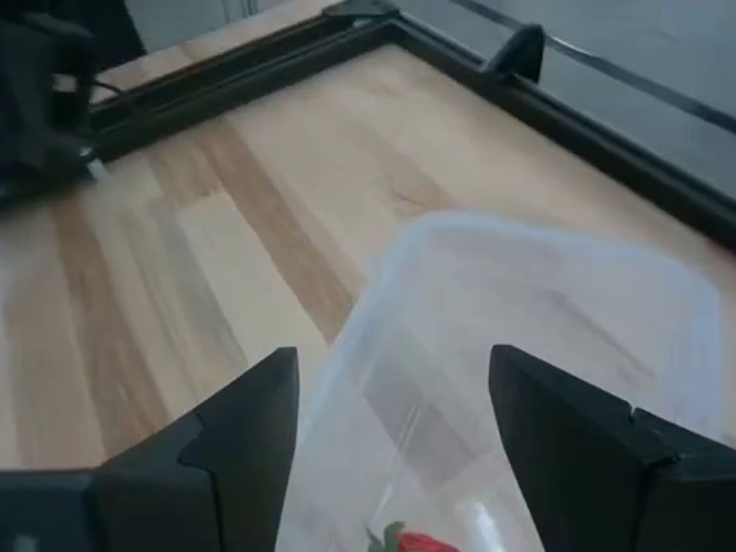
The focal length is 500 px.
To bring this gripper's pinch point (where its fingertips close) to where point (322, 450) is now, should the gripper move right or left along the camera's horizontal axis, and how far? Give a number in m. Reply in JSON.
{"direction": "left", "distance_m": 0.029}

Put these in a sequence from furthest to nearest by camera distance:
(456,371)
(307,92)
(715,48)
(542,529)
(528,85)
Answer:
(715,48) → (307,92) → (528,85) → (456,371) → (542,529)

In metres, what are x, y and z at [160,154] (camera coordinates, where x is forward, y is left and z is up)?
(0.431, 0.183, 0.107)

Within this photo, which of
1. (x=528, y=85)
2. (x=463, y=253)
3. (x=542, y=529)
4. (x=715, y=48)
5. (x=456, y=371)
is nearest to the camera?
(x=542, y=529)

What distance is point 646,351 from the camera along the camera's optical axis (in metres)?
0.268

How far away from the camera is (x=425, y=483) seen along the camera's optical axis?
0.235m

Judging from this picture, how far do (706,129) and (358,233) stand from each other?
6.127 ft

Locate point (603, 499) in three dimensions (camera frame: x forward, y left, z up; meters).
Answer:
(0.067, -0.032, -0.030)

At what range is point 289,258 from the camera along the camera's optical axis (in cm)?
33.6

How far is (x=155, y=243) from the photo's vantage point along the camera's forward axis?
0.360 metres

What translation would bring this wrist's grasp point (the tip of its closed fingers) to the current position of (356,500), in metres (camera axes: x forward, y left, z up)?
(0.124, 0.012, -0.087)

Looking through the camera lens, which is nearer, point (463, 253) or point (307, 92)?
point (463, 253)

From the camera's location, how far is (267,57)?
50.3 cm

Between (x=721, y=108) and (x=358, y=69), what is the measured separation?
72.66 inches

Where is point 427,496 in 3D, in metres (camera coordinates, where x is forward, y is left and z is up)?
(0.231, -0.027, -0.102)

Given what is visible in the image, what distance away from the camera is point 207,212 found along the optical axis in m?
0.375

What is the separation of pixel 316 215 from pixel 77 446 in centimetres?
20.7

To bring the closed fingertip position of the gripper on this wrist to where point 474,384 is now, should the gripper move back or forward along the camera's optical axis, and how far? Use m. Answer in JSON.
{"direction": "forward", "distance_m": 0.156}

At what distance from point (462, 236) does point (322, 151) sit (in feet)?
0.709

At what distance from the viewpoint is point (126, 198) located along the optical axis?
0.396 metres

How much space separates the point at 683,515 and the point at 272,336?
0.260m

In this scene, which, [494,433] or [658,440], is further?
[494,433]

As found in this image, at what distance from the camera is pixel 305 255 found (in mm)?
337

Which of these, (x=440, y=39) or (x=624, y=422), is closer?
(x=624, y=422)

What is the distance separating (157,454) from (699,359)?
18.1 centimetres

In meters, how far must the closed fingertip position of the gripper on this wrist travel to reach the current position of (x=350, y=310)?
0.195

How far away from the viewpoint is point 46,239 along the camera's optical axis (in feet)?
1.229
